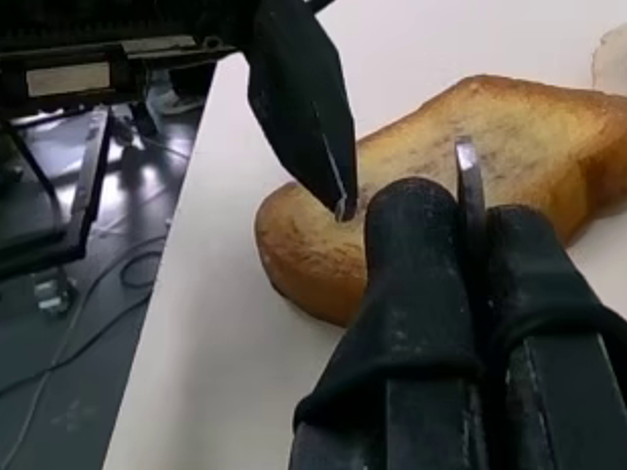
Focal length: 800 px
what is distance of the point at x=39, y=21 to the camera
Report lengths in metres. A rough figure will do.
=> 0.18m
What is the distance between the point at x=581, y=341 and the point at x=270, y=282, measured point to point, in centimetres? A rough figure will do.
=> 22cm
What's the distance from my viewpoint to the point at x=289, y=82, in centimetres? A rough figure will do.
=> 16cm
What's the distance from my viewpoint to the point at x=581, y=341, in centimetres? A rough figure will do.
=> 7cm
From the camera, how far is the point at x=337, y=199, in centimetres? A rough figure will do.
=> 15cm
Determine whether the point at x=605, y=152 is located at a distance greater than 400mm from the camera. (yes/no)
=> No
